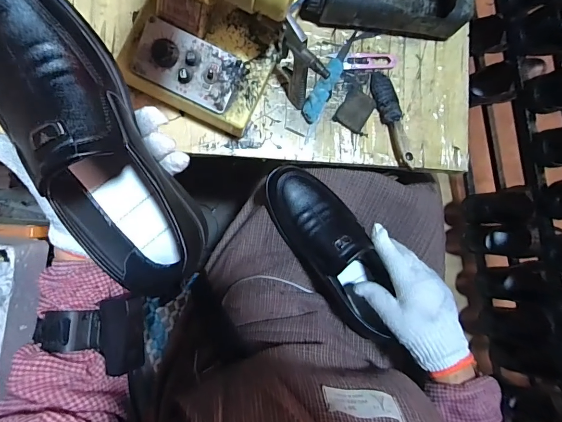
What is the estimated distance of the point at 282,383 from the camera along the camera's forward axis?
29.1cm

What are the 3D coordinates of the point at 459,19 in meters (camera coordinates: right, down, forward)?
(0.243, -0.261, 0.480)

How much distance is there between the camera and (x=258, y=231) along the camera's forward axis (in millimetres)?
505

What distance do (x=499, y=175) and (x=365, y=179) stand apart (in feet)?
2.054

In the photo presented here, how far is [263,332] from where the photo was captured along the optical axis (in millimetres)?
431

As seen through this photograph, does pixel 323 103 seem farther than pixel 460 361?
Yes

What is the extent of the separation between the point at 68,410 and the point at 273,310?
9.58 inches

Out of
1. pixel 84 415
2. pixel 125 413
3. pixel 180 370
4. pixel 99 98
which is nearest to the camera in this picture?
pixel 99 98

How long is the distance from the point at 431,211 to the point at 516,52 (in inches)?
18.38

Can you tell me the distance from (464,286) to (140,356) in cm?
98.1

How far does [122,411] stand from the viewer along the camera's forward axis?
0.332 m

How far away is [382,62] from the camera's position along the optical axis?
516 mm

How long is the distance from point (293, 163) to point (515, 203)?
715 mm

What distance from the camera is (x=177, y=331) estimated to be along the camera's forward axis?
0.472m

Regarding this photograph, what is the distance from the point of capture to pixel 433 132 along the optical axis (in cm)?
52.5

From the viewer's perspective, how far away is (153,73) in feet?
1.329

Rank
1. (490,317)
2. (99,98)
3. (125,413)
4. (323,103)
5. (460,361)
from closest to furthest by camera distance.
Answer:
(99,98), (125,413), (460,361), (323,103), (490,317)

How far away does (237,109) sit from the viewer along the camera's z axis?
1.400ft

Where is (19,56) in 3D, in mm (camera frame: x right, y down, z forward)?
(-176, -105, 236)

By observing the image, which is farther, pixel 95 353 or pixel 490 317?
pixel 490 317

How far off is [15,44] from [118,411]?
1.019 ft

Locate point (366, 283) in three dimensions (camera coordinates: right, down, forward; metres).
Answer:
(0.105, 0.090, 0.436)

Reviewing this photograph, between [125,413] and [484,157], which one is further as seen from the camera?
[484,157]
